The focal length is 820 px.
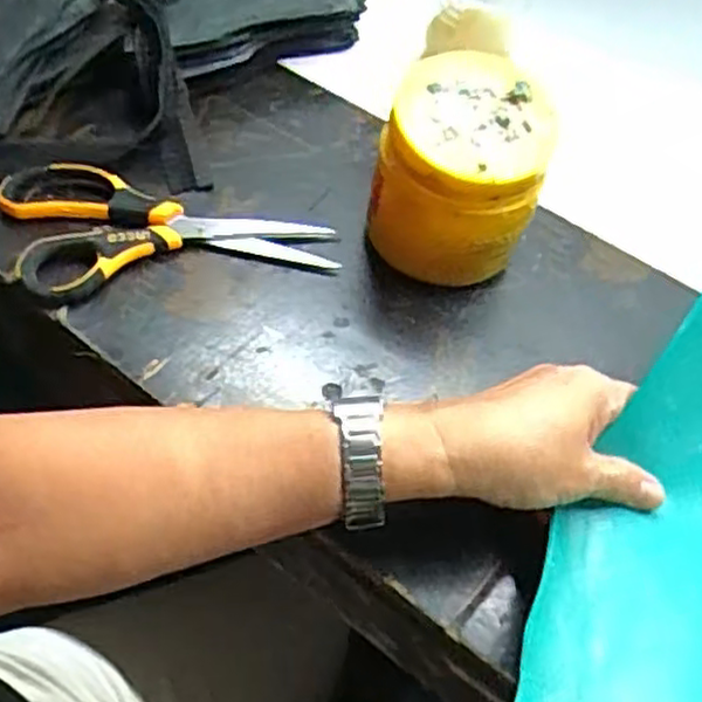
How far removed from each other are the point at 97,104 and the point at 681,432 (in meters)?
0.430

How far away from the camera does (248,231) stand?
50.1cm

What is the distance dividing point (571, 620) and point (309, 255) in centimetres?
25.5

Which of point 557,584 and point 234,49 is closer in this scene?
point 557,584

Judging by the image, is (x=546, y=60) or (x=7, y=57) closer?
(x=7, y=57)

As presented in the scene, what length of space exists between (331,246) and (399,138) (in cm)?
9.6

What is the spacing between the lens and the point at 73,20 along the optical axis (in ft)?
1.859

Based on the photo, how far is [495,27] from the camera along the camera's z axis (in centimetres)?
61.9

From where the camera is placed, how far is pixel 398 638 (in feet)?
1.329

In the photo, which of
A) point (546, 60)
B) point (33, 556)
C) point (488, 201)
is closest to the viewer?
point (33, 556)

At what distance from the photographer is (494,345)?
1.564ft

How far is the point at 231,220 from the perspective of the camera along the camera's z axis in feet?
1.645

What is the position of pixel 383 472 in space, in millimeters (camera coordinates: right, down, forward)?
(13, 52, 348)

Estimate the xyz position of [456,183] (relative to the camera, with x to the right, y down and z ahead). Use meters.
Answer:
(0.053, -0.085, 0.418)

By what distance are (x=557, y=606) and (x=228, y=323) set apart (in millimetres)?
228

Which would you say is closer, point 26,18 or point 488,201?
point 488,201

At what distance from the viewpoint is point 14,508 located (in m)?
0.320

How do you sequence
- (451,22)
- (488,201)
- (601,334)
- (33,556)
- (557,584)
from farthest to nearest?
(451,22)
(601,334)
(488,201)
(557,584)
(33,556)

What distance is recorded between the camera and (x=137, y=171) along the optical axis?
1.731ft

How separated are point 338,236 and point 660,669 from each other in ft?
0.958

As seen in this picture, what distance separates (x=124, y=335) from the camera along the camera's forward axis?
0.454 m

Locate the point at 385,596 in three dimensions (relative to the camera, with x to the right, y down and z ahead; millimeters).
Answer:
(16, 117, 391)

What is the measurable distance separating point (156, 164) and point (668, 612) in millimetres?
395
